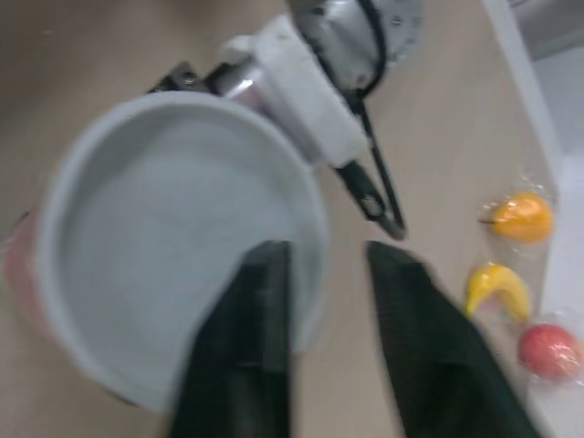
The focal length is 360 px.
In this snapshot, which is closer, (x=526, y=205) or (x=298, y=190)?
(x=298, y=190)

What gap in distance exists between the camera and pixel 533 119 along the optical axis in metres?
0.66

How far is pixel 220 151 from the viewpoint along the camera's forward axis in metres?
0.09

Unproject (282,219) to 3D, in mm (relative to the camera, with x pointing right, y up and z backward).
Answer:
(-3, 0, -106)

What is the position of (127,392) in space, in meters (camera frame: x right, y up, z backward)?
(-0.033, -0.034, -0.070)

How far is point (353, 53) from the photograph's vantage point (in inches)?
6.75

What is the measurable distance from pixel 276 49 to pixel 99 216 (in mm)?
63

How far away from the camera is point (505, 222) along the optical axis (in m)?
0.48

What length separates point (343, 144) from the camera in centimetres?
11.0

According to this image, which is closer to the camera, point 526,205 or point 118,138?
point 118,138

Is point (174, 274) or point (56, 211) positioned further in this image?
point (174, 274)

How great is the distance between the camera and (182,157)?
0.09 m

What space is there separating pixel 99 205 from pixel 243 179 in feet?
0.12

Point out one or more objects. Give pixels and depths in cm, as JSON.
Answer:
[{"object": "pale lid", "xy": [174, 247], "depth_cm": 9.2}]

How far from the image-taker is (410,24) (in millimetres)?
185

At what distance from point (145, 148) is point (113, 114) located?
0.01 m

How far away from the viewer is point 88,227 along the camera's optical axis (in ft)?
0.24
